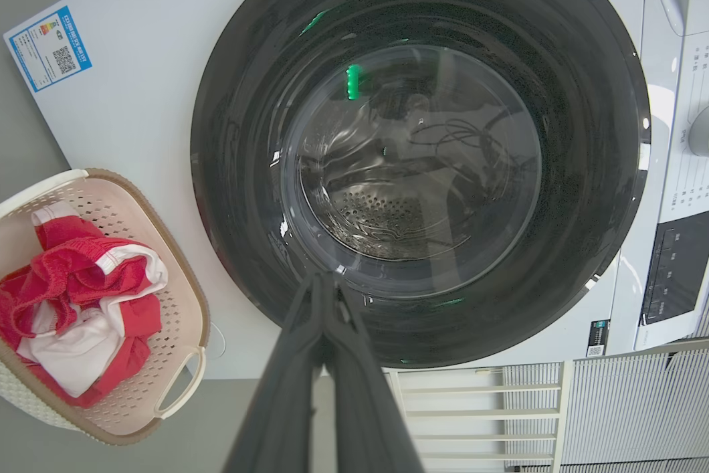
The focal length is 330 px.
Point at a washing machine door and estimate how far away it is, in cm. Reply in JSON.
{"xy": [572, 193], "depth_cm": 30.4}
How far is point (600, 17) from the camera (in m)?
0.236
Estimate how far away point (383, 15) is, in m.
0.276
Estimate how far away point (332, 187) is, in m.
0.394
